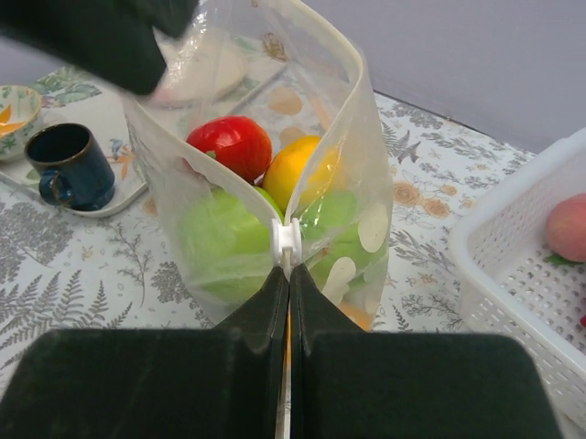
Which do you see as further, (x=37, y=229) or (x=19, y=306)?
(x=37, y=229)

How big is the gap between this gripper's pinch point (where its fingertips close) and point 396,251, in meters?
0.258

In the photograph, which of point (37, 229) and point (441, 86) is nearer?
point (37, 229)

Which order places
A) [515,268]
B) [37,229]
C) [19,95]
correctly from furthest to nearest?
[19,95] > [37,229] > [515,268]

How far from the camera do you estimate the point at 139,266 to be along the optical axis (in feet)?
1.200

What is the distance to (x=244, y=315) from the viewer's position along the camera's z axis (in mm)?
88

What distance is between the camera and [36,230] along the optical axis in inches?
15.44

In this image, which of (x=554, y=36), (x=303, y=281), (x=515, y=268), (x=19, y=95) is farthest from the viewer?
(x=19, y=95)

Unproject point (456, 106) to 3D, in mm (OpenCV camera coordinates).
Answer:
(249, -179, 545)

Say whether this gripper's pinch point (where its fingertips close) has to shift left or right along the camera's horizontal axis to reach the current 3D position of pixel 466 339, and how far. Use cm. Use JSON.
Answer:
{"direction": "right", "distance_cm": 1.7}

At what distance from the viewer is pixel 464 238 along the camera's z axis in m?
0.263

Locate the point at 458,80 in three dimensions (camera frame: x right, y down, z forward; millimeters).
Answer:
(241, -209, 521)

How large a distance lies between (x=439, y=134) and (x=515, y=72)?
120mm

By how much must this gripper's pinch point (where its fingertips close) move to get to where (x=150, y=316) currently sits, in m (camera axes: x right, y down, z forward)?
(-0.131, 0.067, 0.182)

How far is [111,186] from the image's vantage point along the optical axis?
40.7 cm

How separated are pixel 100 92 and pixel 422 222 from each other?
513mm

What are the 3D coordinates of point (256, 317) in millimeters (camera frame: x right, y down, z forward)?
(-9, 23, 86)

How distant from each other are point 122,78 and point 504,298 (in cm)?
24.3

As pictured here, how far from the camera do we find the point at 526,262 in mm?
372

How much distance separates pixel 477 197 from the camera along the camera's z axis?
435 mm

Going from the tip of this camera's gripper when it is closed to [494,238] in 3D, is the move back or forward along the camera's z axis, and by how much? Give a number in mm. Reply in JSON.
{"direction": "forward", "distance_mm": 159}

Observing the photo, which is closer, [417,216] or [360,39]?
[417,216]

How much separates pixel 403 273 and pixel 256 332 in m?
0.314

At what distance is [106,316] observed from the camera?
0.331 metres

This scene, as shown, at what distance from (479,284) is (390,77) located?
444 mm

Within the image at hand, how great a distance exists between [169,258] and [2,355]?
16.0 cm

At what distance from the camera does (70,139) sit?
0.382 metres
